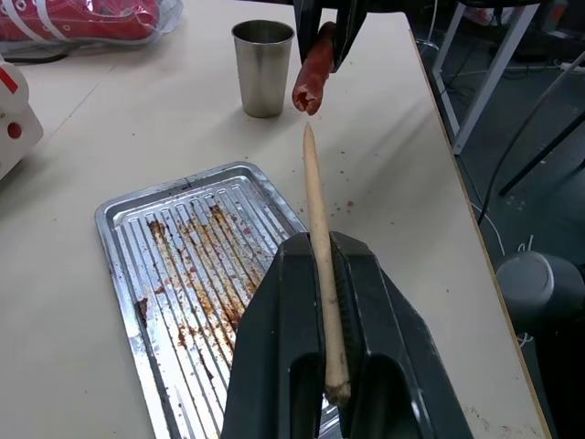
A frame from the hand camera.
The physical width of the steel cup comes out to 5.1 centimetres.
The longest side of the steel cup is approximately 9.9 centimetres.
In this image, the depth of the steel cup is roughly 34.8 centimetres.
